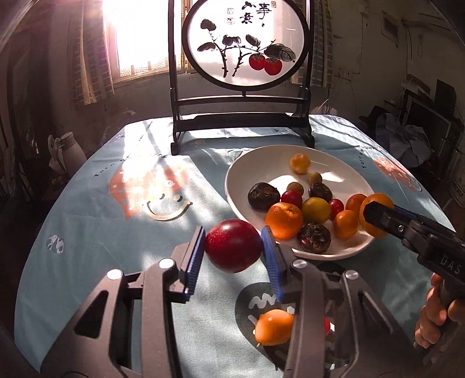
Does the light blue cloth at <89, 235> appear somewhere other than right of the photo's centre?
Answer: Yes.
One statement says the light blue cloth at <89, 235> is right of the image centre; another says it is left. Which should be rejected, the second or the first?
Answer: The first.
